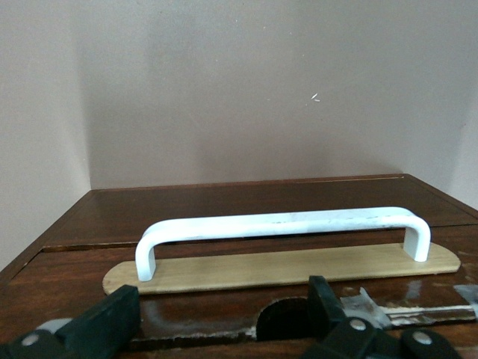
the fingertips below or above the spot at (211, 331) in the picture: above
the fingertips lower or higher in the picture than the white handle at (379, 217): lower
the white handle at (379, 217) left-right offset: 0.09 meters to the right
